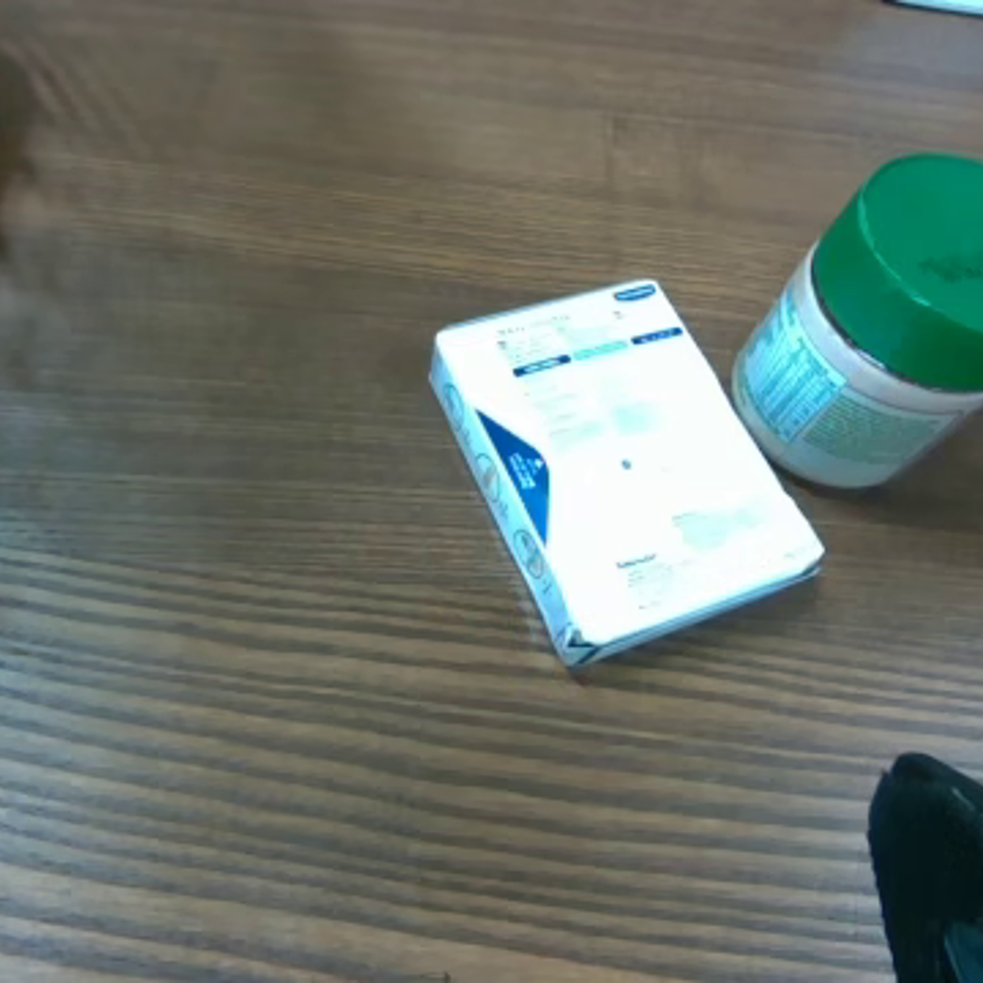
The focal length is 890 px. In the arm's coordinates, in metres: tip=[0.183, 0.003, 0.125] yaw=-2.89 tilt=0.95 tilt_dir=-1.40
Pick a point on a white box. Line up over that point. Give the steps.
White box: pixel (653, 528)
Spot straight below the gripper: (356, 898)
Gap right in the picture ≈ 0.079 m
Gap up in the picture ≈ 0.095 m
Picture right, in the arm's axes = (cos(yaw), sin(yaw)) = (cos(-2.89), sin(-2.89)) = (-0.969, -0.249)
Picture up, in the arm's axes = (-sin(yaw), cos(yaw)) = (0.249, -0.969)
Move = gap right × picture right + gap up × picture up = 0.079 × (-0.969, -0.249) + 0.095 × (0.249, -0.969) = (-0.053, -0.112) m
Target = tip + move = (0.183, 0.003) + (-0.053, -0.112) = (0.130, -0.109) m
Length of the move = √((-0.053)² + (-0.112)²) = 0.124 m
Already lined up (within 0.02 m)? 0.124 ≥ 0.02, so no
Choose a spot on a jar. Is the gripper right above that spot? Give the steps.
Jar: pixel (946, 285)
Spot straight below the gripper: (356, 898)
Gap right in the picture ≈ 0.141 m
Gap up in the picture ≈ 0.139 m
Picture right, in the arm's axes = (cos(yaw), sin(yaw)) = (cos(-2.89), sin(-2.89)) = (-0.969, -0.249)
Picture up, in the arm's axes = (-sin(yaw), cos(yaw)) = (0.249, -0.969)
Move = gap right × picture right + gap up × picture up = 0.141 × (-0.969, -0.249) + 0.139 × (0.249, -0.969) = (-0.102, -0.170) m
Target = tip + move = (0.183, 0.003) + (-0.102, -0.170) = (0.081, -0.167) m
Length of the move = √((-0.102)² + (-0.170)²) = 0.198 m
Lined up (within 0.02 m)? 0.198 ≥ 0.02, so no
